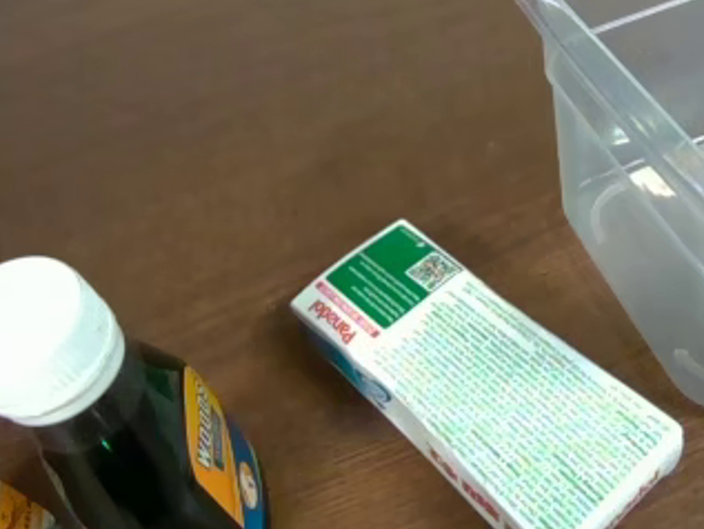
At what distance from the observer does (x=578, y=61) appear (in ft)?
0.610

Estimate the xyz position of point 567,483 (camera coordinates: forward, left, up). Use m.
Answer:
(0.182, -0.057, -0.058)

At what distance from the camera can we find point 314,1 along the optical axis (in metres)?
0.426

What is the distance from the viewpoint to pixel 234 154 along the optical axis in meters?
0.351

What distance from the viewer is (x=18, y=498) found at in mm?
227

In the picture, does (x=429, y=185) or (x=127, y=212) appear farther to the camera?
(x=127, y=212)

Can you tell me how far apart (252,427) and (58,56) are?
29.9cm

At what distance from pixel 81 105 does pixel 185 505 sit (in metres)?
0.291

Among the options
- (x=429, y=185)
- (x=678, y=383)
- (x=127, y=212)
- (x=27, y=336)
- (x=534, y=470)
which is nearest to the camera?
(x=27, y=336)

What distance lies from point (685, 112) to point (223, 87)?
0.755ft

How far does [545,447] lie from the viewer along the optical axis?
0.621 feet

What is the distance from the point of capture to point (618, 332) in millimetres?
236

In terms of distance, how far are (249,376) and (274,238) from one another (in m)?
0.067

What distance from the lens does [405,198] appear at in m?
0.303

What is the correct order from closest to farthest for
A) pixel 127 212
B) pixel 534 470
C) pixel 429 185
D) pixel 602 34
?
pixel 534 470 → pixel 602 34 → pixel 429 185 → pixel 127 212

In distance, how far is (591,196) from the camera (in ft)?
0.789

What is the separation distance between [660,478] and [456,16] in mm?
269

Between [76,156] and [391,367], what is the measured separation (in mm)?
234

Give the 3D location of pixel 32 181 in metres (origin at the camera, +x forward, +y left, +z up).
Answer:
(0.374, 0.153, 0.040)

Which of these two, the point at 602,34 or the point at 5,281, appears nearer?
the point at 5,281

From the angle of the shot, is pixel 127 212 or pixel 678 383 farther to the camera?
pixel 127 212

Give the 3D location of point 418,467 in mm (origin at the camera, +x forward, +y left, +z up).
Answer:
(223, -21, -64)

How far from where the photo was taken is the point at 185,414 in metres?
0.182
